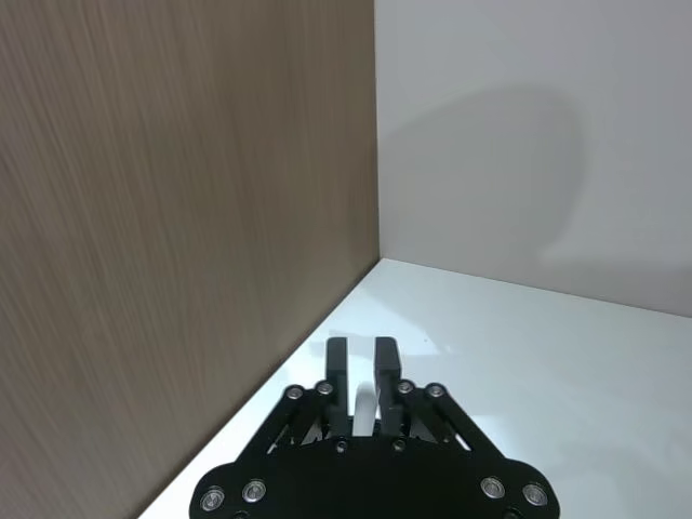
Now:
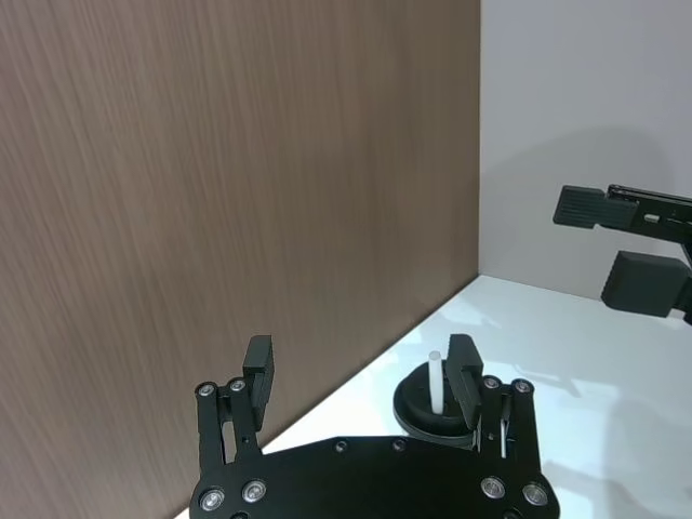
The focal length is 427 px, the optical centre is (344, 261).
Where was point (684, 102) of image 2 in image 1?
[604, 57]
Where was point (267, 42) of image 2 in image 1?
out of view
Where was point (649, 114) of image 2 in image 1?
[566, 70]
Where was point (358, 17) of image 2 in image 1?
out of view
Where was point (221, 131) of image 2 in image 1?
out of view
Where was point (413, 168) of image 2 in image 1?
[297, 136]
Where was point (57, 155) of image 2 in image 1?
out of view
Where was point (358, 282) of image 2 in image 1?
[231, 296]
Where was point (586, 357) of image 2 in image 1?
[507, 354]
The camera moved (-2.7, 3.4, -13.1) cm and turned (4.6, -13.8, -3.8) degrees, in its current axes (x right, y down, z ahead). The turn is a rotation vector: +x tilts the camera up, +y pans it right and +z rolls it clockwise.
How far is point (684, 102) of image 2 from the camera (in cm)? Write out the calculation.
Match in image 1: (604, 57)
Lens distortion: small
With the camera's turn undone = (604, 57) rotated by (-4.6, 13.8, 3.8) degrees = (774, 84)
Disparity in x = 774 − 684 = 90 px
Pixels from centre = 774 − 344 = 430 px
Depth = (focal length × move right − pixels from centre × move ahead) / disparity = (427 × (-2.7) − 430 × (-13.1)) / 90 = (-1152.9 − (-5633)) / 90 = 4480.1 / 90 = 49.8 cm
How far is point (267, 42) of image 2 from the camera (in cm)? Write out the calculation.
Match in image 1: out of view, so can't triangulate
Estimated depth ≈ 36.7 cm
